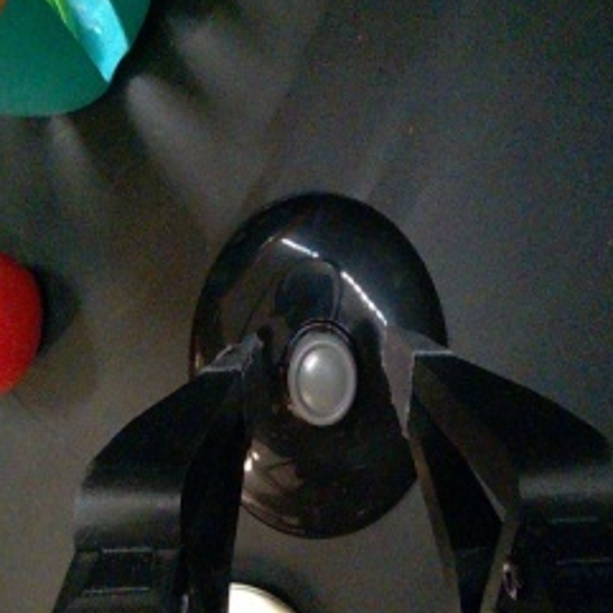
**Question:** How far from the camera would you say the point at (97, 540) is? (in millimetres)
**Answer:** 70

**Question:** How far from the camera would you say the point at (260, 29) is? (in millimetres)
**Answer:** 193

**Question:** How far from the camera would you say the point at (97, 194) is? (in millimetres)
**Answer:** 193

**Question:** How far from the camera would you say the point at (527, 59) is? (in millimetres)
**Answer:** 194

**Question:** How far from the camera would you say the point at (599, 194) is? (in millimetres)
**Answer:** 195

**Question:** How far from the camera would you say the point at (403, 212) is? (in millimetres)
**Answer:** 194

